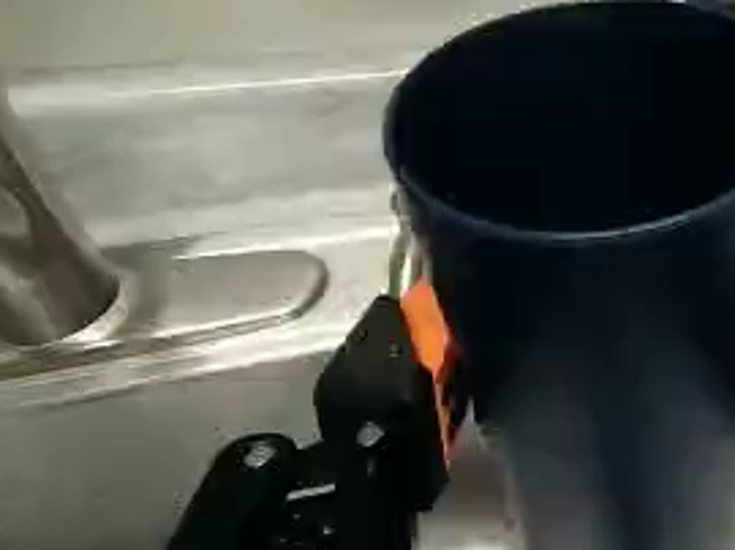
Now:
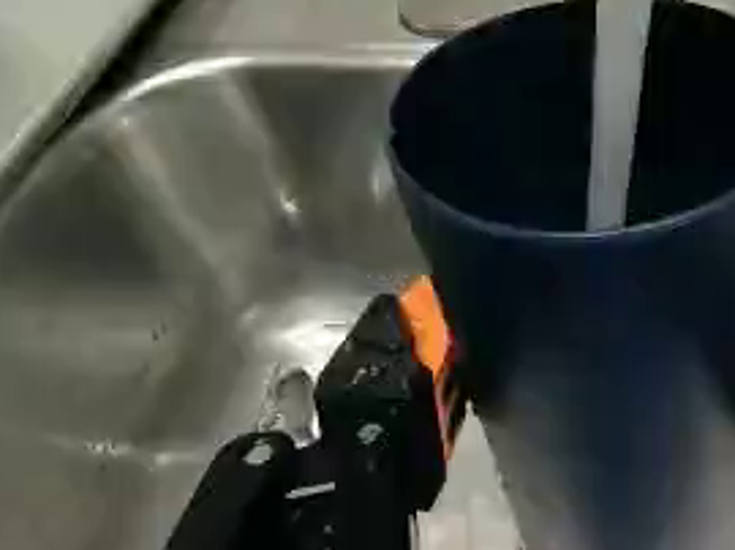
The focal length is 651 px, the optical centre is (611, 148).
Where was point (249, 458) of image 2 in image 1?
on the gripper
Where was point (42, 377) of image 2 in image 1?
out of view
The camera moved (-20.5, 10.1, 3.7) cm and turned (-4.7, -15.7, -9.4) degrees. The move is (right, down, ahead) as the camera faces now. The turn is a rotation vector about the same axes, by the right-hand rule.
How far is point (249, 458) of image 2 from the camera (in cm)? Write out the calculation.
In image 1: it moves with the camera, so can't triangulate
Depth by eye ~ 11.7 cm
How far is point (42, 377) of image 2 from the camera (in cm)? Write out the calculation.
In image 1: out of view, so can't triangulate
Depth by eye ~ 27.8 cm
